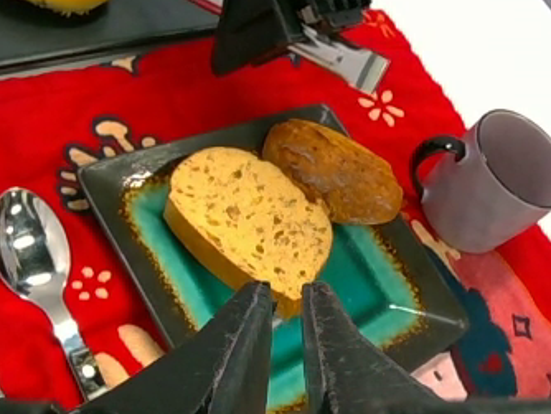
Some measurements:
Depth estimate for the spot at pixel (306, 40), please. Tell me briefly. The range from the camera to the spot at pixel (306, 40) is 15.6 in.
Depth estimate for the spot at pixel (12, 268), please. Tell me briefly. The range from the camera to the spot at pixel (12, 268) is 13.9 in.
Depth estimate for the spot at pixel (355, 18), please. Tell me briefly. The range from the camera to the spot at pixel (355, 18) is 16.0 in.
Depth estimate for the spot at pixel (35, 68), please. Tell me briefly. The range from the camera to the spot at pixel (35, 68) is 17.5 in.
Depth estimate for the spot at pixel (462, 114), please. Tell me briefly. The range from the camera to the spot at pixel (462, 114) is 24.2 in.
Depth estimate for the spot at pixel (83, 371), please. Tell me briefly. The range from the camera to the spot at pixel (83, 371) is 13.6 in.
